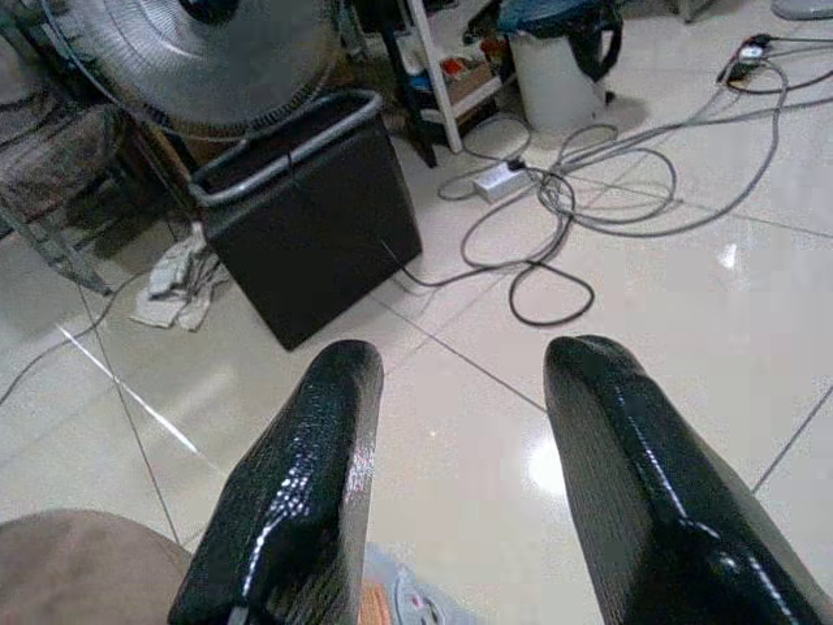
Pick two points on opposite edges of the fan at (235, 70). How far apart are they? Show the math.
True span: about 39.8 cm
Edge pixels: (83, 70), (328, 70)
Apparent span = 328 - 83 = 245 px
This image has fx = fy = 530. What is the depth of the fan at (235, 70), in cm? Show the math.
Distance = focal length * true span / apparent span = 530 * 39.8 / 245 = 86.1 cm
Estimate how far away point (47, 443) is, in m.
1.100
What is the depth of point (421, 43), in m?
1.275
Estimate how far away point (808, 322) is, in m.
0.769
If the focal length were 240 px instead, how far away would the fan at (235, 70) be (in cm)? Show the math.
Distance = focal length * true span / apparent span = 240 * 39.8 / 245 = 39.0 cm
